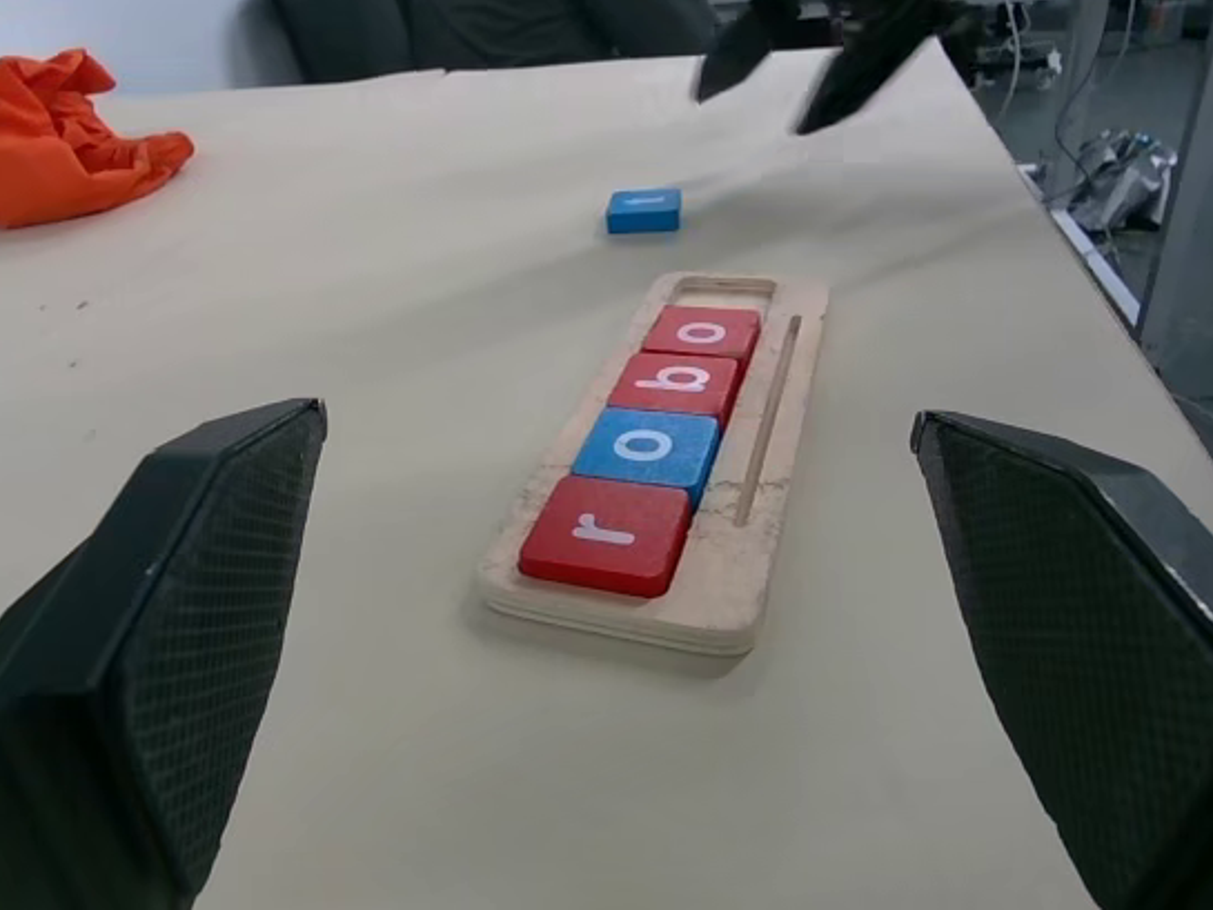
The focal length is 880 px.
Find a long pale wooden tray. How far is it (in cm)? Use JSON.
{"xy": [708, 615], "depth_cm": 16.1}
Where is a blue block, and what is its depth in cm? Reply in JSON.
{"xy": [635, 443], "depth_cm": 20.5}
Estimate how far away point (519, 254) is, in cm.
35.3
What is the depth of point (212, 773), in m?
0.070
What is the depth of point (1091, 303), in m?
0.266
